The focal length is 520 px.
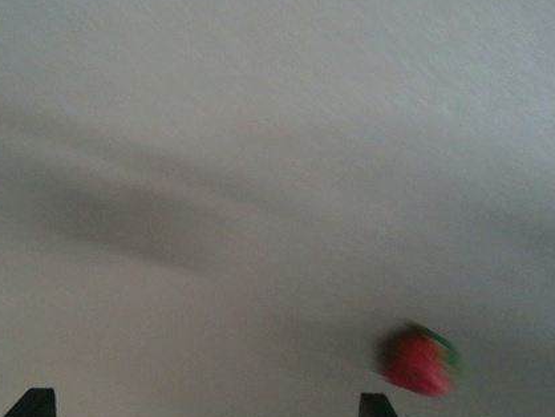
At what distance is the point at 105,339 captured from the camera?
0.268 meters

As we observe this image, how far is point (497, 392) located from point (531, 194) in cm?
12.1

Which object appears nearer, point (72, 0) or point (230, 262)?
point (72, 0)

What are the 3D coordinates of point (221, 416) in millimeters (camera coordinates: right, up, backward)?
(-33, -120, -291)

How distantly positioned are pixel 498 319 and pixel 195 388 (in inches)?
6.77

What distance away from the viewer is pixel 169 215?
0.250 meters

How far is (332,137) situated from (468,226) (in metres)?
0.086

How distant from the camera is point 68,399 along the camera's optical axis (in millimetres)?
278

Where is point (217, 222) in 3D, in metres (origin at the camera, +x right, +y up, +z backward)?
(-0.030, -0.007, -0.254)

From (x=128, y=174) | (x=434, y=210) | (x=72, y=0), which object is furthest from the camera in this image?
(x=434, y=210)

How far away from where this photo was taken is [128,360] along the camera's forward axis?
0.899ft

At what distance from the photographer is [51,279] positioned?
0.835ft

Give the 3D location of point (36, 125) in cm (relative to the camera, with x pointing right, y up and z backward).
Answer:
(-11.1, 3.8, -23.0)

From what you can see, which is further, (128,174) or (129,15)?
(128,174)

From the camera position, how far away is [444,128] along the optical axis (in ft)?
0.822

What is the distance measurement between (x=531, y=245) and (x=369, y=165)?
99 millimetres

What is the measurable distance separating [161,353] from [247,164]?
11.5 cm

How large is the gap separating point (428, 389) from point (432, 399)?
0.025 m

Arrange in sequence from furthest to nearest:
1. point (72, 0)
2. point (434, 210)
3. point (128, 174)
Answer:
point (434, 210)
point (128, 174)
point (72, 0)

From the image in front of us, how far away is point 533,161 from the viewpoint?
0.855 feet

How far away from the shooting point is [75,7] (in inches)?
8.54

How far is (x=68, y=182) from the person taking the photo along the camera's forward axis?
0.240 meters

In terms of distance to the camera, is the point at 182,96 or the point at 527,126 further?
the point at 527,126
